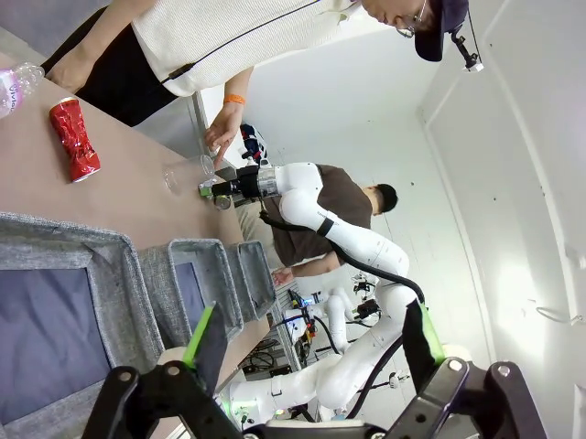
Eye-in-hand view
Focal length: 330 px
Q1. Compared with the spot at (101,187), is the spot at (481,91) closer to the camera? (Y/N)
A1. N

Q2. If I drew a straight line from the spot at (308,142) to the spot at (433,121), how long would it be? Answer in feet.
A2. About 4.7ft

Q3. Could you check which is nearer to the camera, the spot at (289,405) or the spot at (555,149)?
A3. The spot at (289,405)

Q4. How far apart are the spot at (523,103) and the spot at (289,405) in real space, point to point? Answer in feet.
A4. About 7.1ft

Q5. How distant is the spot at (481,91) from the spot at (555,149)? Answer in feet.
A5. About 2.8ft

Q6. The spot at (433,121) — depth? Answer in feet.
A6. About 10.7ft

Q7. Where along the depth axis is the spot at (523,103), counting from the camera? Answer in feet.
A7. About 5.6ft

